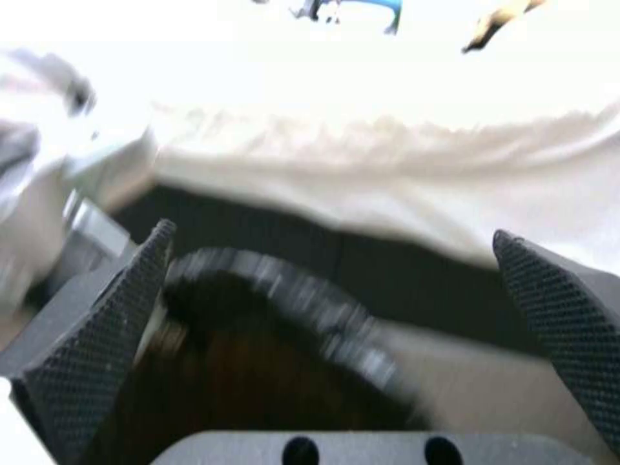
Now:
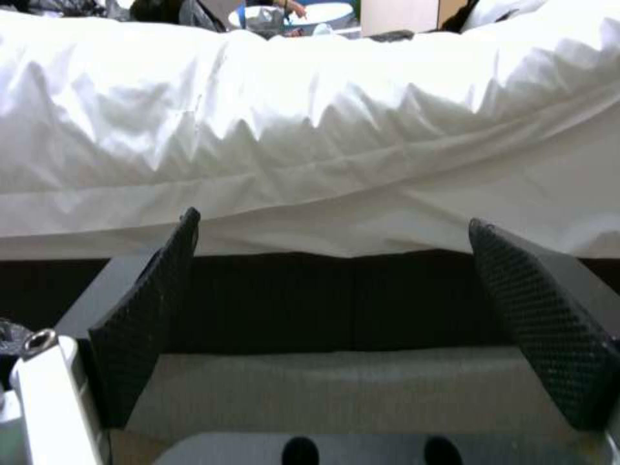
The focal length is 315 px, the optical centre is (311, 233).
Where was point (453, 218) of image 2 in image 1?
[434, 211]
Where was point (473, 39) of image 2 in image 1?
[471, 62]
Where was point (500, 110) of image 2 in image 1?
[483, 126]
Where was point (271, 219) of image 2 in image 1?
[280, 176]
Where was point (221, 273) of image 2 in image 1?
[235, 213]
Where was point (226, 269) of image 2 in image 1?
[239, 211]
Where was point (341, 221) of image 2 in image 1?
[338, 191]
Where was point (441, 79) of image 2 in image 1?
[435, 90]
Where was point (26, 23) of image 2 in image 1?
out of view
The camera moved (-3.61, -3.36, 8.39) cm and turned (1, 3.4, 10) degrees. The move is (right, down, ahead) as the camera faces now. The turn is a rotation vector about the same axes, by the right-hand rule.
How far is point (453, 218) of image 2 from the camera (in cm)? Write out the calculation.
Match in image 1: (434, 211)
Lens distortion: small
Corrected for the turn = (434, 211) rotated by (-1, -3.4, -10) degrees = (408, 198)
Parallax in x = 408 - 453 = -45 px
Pixels from centre = 408 - 311 = 97 px
Depth = (focal length * move right - pixels from centre * move ahead) / parallax = (315 * (-3.61) - 97 * 8.39) / (-45) = (-1137.15 - 813.83) / (-45) = -1950.98 / (-45) = 43.4 cm
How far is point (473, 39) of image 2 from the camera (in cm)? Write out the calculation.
Match in image 1: (471, 62)
Lens distortion: small, but non-square pixels can throw off triangulation
Estimated depth ~ 41.8 cm
